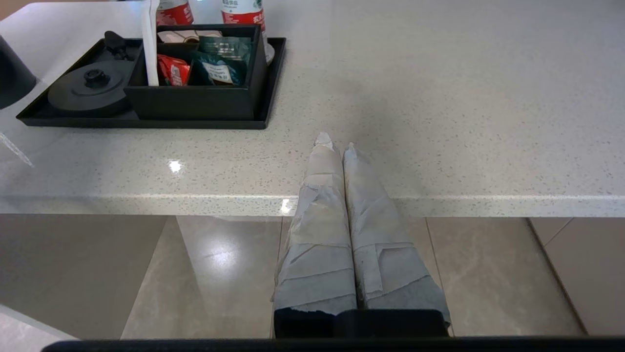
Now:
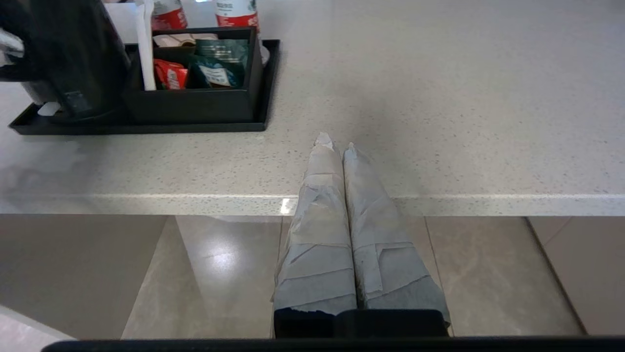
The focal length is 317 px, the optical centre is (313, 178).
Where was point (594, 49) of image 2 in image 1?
[598, 48]
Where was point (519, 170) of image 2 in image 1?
[522, 171]
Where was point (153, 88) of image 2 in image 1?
[156, 83]
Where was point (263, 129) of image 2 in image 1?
[264, 127]
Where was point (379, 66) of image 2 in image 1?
[381, 65]
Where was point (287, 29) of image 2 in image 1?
[290, 28]
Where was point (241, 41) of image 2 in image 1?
[244, 39]
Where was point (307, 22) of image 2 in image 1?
[308, 20]
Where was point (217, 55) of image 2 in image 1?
[220, 52]
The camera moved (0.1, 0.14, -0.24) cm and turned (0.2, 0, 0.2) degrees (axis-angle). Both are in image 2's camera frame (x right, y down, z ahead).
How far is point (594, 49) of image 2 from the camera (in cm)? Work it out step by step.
Match in image 1: (598, 48)
Lens distortion: small
Corrected for the turn = (598, 48) rotated by (-0.2, 0, -0.2) degrees = (597, 48)
Disparity in x = 597 - 594 = 3 px, too small to triangulate
Estimated depth: about 48.5 cm
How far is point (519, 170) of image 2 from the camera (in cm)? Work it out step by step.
Match in image 1: (522, 171)
Lens distortion: small
Corrected for the turn = (522, 171) rotated by (-0.2, 0, -0.2) degrees = (522, 171)
Disparity in x = 522 - 519 = 3 px, too small to triangulate
Estimated depth: about 33.8 cm
